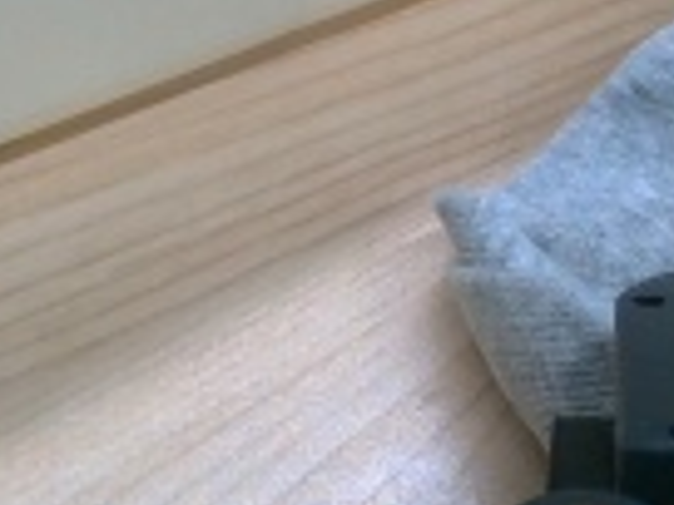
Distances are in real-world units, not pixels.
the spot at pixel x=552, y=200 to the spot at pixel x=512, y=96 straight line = 4 centimetres
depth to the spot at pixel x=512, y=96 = 18 centimetres
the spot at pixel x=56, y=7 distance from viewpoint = 15 centimetres
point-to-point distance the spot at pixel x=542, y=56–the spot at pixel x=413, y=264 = 5 centimetres
